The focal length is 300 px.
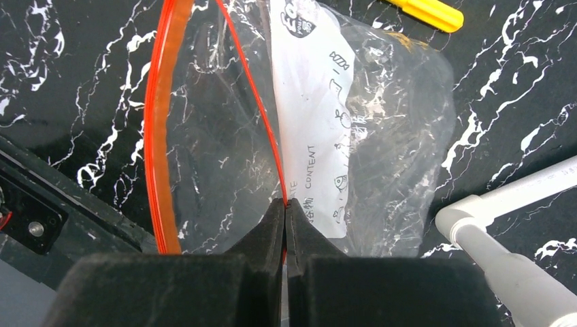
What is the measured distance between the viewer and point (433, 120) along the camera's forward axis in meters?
0.301

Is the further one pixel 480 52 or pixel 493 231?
pixel 493 231

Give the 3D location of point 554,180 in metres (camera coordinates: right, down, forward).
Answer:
(0.257, 0.013, 0.282)

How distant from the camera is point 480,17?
282mm

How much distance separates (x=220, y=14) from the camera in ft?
0.970

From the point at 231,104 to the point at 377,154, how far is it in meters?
0.162

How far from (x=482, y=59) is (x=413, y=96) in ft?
0.252

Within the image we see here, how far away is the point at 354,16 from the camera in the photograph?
0.293 metres

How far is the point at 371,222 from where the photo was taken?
328 mm

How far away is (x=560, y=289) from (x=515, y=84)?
20.8 centimetres

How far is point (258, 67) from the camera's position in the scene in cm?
29.8

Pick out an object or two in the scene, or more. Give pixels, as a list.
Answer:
- white label (313, 102)
- zipper (158, 123)

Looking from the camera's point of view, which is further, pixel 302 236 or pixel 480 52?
pixel 480 52

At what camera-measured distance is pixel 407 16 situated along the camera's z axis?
0.288 meters

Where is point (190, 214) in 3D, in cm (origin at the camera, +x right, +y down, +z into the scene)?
(-11.7, 5.7, 34.8)

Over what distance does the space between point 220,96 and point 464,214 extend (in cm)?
27.2

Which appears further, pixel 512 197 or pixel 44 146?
pixel 44 146

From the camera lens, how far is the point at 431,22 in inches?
10.95
